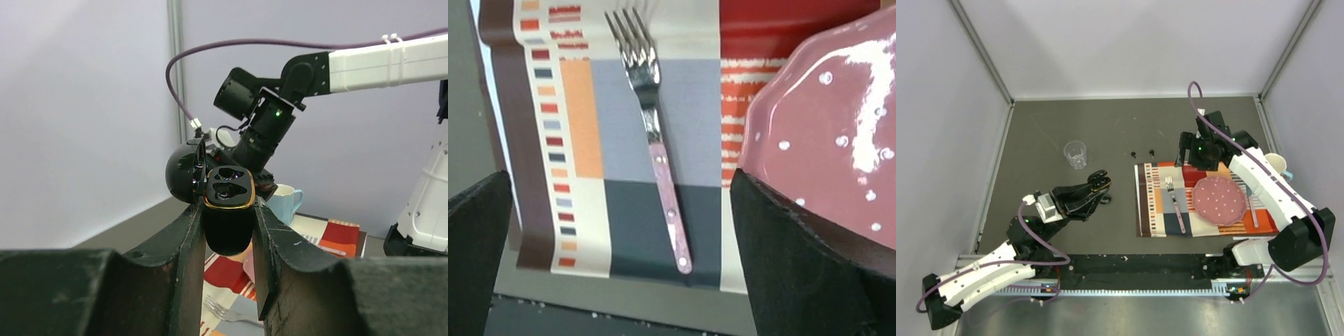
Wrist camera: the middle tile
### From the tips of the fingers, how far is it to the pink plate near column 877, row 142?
Around 203 millimeters to the pink plate near column 877, row 142.

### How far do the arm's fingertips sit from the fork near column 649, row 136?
The fork near column 649, row 136 is 170 millimeters away.

